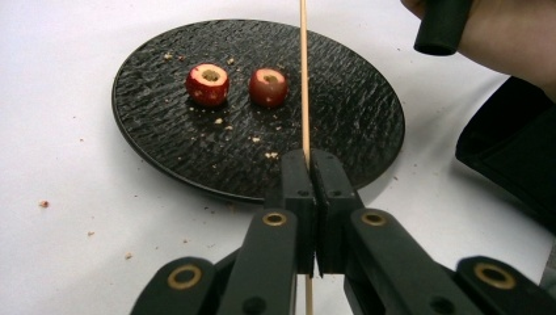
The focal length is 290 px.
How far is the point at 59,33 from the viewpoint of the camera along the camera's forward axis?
25.3cm

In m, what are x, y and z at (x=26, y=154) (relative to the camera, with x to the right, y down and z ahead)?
(-0.150, -0.002, 0.168)

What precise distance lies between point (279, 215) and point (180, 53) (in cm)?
20.5

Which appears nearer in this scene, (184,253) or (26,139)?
(184,253)

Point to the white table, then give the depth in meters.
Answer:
(59, 217), 0.146 meters

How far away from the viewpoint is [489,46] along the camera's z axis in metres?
0.163

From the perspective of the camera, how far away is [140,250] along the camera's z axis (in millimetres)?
142

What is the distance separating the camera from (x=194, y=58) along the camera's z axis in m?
0.235

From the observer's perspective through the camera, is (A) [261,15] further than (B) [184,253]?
Yes

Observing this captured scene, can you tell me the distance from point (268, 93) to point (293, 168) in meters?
0.123

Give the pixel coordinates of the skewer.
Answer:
(303, 79)

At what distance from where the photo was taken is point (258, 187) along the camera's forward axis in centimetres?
15.3

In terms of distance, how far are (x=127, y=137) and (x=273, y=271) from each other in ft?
0.446

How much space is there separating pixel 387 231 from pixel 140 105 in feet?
0.559

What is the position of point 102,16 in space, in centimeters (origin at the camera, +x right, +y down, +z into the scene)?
(-17.6, -14.2, 28.3)

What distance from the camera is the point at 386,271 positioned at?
0.054m

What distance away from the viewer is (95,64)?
23.2 cm

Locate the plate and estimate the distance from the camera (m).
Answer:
(164, 151), 0.159 m

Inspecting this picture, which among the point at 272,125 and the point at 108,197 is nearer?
the point at 108,197

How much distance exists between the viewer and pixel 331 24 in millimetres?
356
